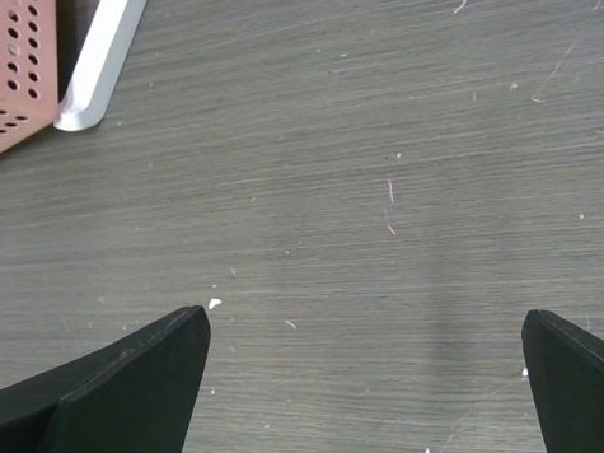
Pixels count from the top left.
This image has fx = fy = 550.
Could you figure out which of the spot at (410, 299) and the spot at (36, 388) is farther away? the spot at (410, 299)
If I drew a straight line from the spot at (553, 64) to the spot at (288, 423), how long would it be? 11.5 inches
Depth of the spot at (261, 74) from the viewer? 17.2 inches
